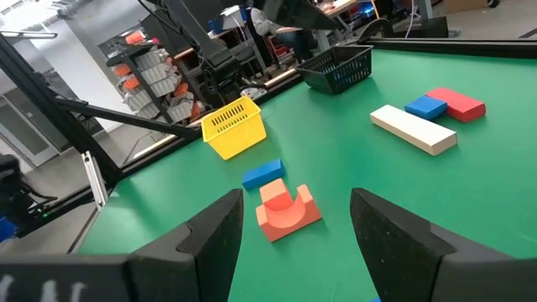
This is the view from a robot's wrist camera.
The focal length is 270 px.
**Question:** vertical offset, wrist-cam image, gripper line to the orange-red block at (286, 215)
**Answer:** Looks like 0.110 meters down.

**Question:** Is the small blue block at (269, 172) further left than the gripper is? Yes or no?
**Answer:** Yes

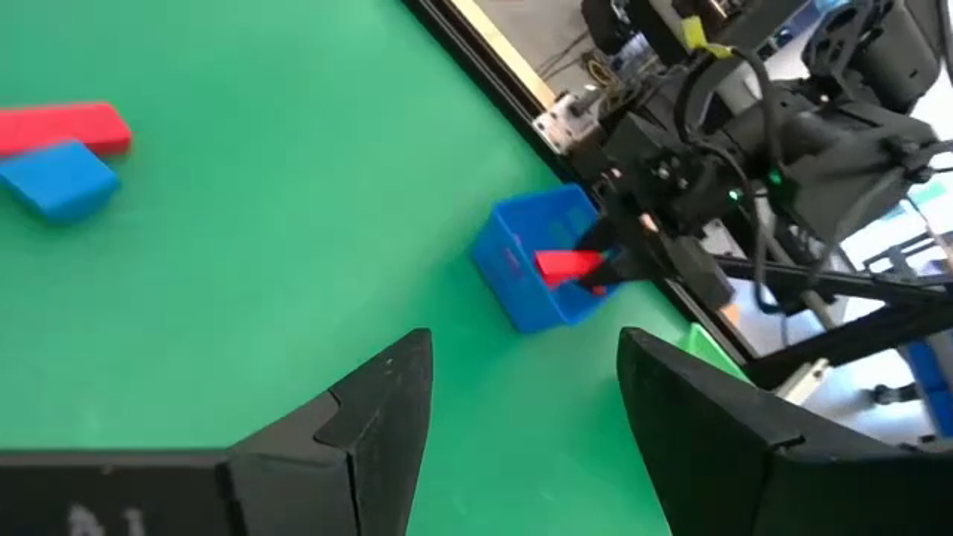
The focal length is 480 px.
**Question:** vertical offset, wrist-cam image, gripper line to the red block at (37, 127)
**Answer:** Looks like 0.042 meters up.

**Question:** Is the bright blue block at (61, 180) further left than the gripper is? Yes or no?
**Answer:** Yes

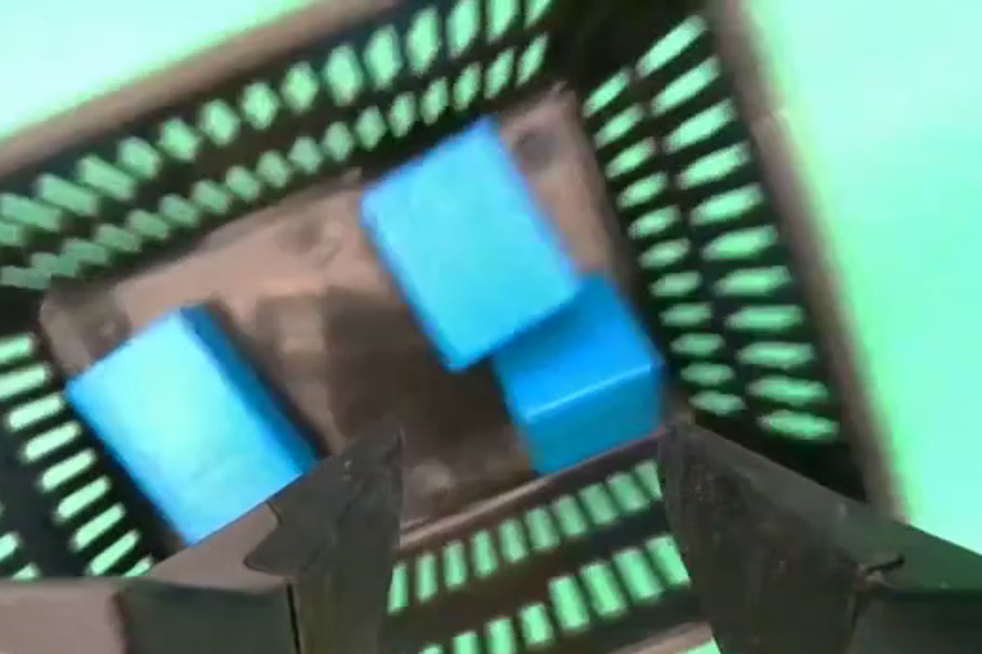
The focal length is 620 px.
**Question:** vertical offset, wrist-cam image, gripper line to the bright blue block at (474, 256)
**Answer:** Looks like 0.033 meters up.

